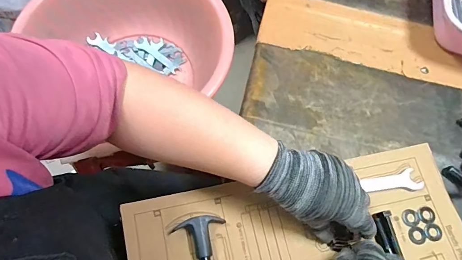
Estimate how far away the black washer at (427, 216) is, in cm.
39.4
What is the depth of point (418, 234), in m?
0.38
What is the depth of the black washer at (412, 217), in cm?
39.4
